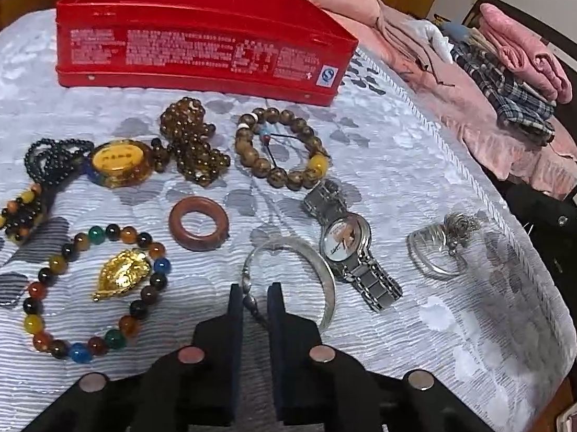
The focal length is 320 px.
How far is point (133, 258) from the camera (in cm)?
13.0
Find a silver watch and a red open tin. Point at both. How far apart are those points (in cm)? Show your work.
Silver watch: pixel (351, 252), depth ~ 15.5 cm
Red open tin: pixel (202, 38), depth ~ 20.9 cm
Gap in the image plane ~ 17.1 cm
Depth gap = 20.9 - 15.5 = 5.4 cm
Straight-line distance = sqrt(gap in the image plane**2 + depth gap**2) = sqrt(17.1**2 + 5.4**2) = 17.9 cm
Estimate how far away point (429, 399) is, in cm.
5.6
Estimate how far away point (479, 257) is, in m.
0.198
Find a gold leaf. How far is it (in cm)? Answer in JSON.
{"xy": [125, 272], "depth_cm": 12.6}
